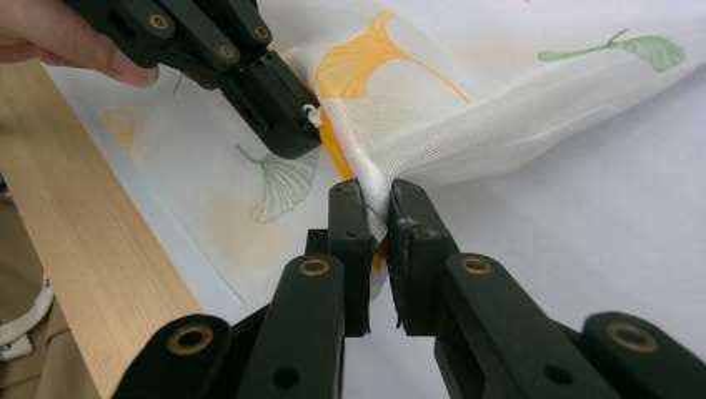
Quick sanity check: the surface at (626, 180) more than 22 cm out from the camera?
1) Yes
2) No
2
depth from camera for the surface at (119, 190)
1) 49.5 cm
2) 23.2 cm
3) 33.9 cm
2
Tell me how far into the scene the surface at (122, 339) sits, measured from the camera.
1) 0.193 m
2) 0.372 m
1
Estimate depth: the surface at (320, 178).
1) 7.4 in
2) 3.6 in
1
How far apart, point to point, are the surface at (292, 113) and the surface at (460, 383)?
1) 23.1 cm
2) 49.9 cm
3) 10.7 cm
3
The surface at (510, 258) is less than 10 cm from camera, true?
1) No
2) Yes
1
